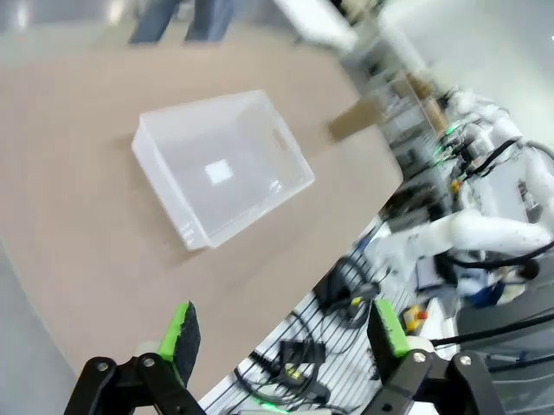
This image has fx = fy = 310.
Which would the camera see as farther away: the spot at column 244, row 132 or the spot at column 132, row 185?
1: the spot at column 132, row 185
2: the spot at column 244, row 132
2
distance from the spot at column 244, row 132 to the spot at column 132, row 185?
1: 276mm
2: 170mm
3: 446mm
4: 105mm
1
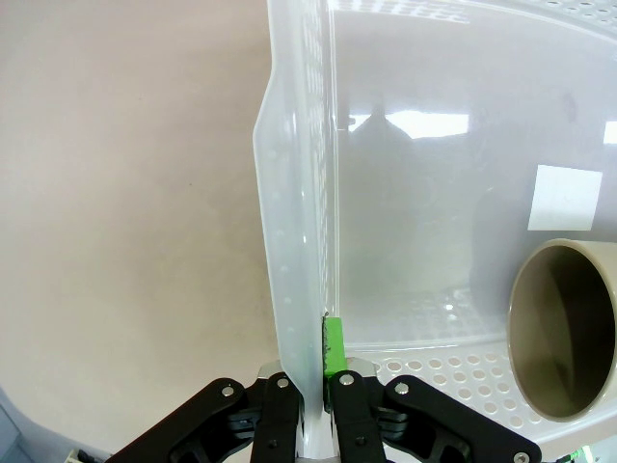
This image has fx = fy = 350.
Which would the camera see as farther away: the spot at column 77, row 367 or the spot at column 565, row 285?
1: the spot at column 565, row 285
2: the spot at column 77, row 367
2
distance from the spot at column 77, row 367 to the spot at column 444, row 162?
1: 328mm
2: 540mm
1
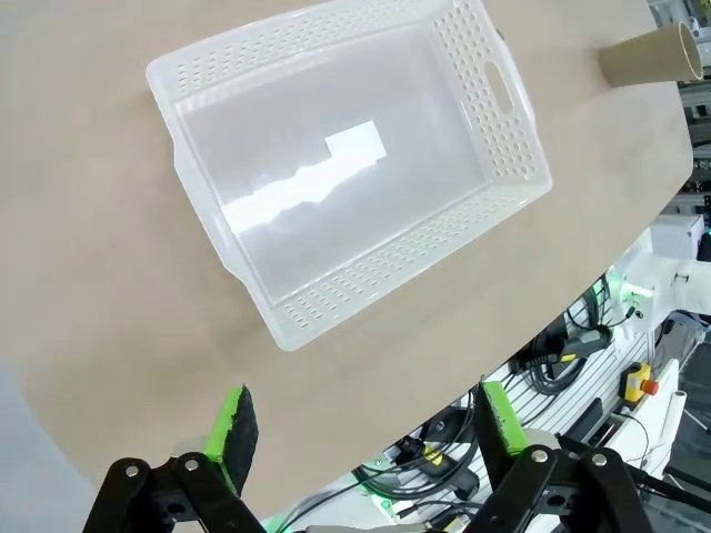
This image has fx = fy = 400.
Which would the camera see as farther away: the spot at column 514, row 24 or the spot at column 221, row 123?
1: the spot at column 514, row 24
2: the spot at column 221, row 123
1
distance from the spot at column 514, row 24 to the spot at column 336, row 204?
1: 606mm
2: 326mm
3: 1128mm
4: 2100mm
2
